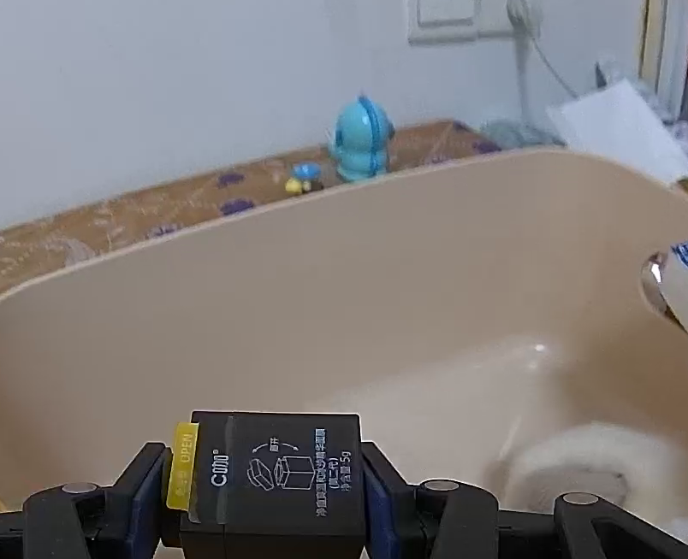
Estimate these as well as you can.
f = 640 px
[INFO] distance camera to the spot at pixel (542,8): 0.649 m.
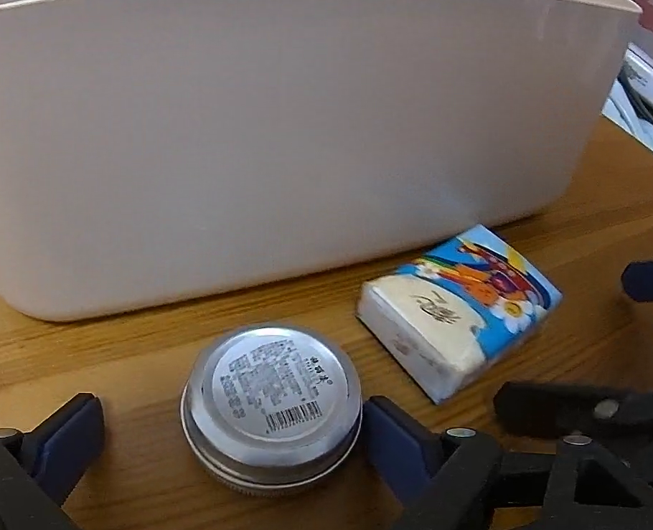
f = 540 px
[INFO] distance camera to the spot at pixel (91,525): 0.125 m.
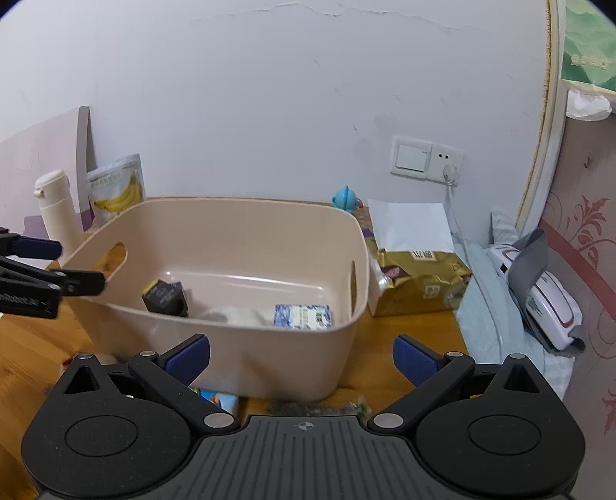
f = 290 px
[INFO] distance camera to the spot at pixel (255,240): 0.367 m.
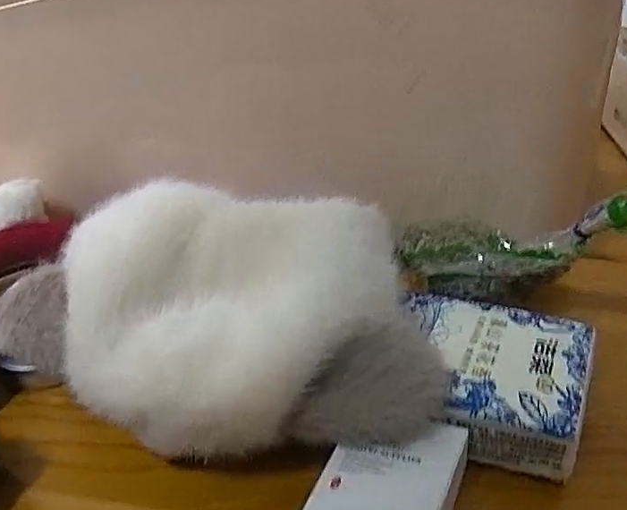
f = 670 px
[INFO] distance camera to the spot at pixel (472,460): 0.169 m.
